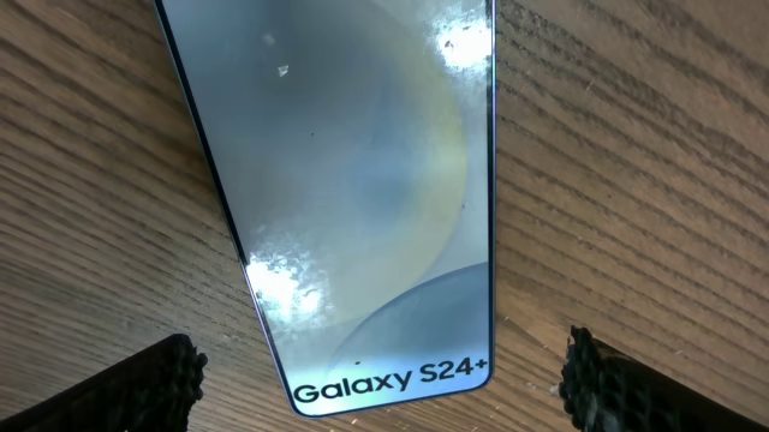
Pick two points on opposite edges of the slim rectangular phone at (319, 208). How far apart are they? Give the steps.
True size: about 7.5 cm
Edge pixels: (224, 208), (493, 208)
Apparent size = 493 - 224 = 269 px
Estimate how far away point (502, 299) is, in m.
0.140
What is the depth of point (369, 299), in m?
0.123
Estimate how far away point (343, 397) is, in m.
0.141
